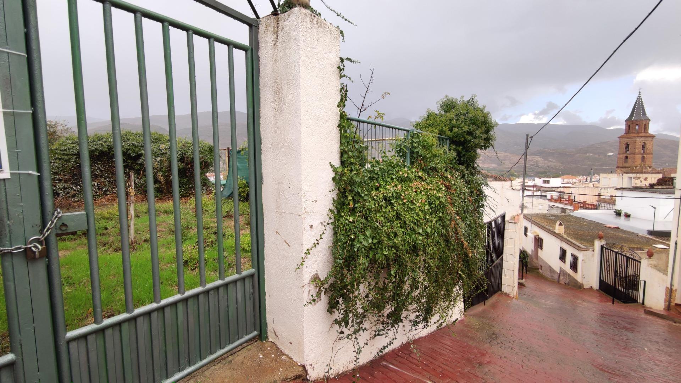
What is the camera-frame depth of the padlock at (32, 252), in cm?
170.9
